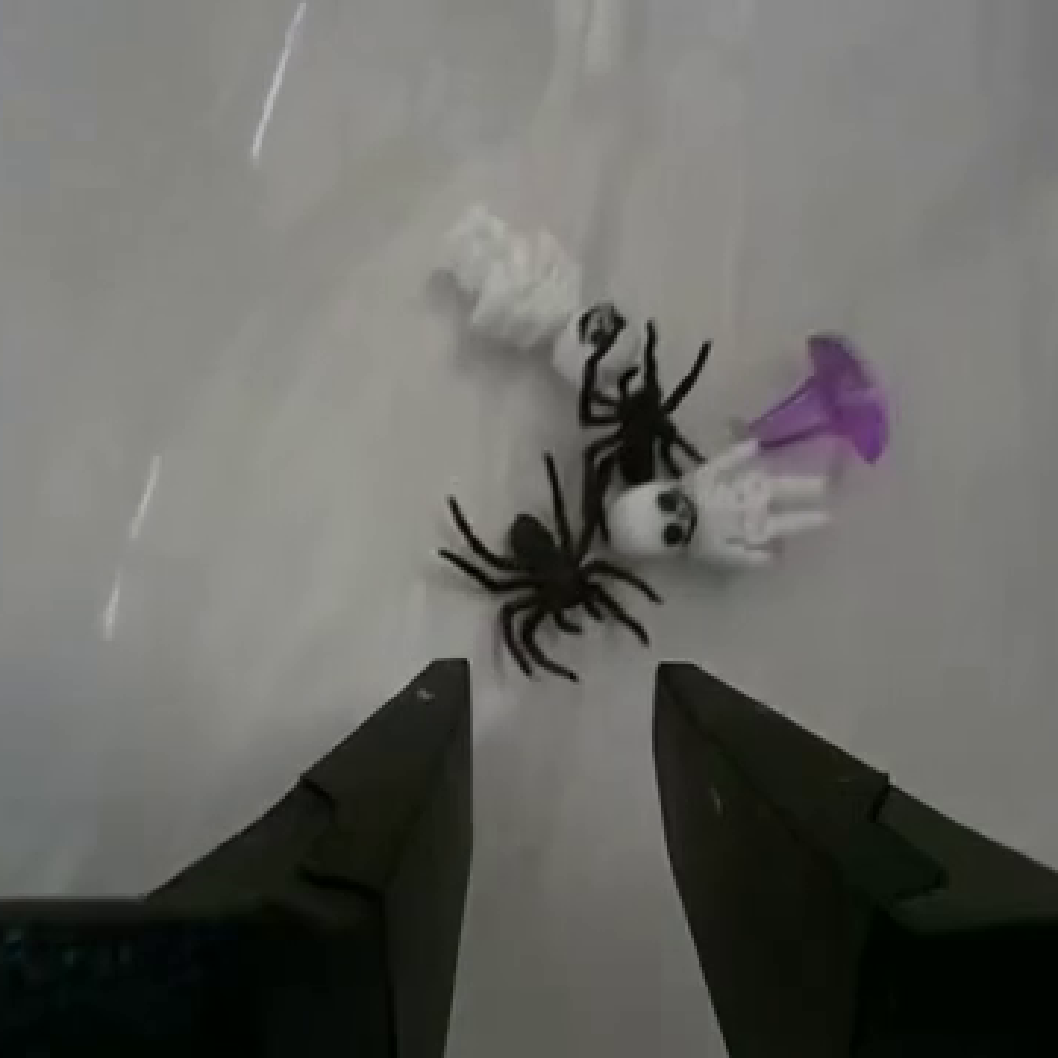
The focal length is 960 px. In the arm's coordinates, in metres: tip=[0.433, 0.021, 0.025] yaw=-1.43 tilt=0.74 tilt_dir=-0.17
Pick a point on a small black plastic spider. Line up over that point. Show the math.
Small black plastic spider: pixel (548, 571)
Spot straight below the gripper: (500, 739)
Error right in the picture: about 0.006 m
Error up in the picture: about 0.024 m
Picture right, in the arm's axes = (cos(yaw), sin(yaw)) = (cos(-1.43), sin(-1.43)) = (0.140, -0.990)
Picture up, in the arm's axes = (-sin(yaw), cos(yaw)) = (0.990, 0.140)
Move = error right * picture right + error up * picture up = 0.006 * (0.140, -0.990) + 0.024 * (0.990, 0.140) = (0.025, -0.003) m
Target = tip + move = (0.433, 0.021) + (0.025, -0.003) = (0.458, 0.018) m
Distance to move = sqrt(0.025^2 + (-0.003)^2) = 0.025 m
Lined up to begin with (within 0.02 m)? 0.025 >= 0.02, so no
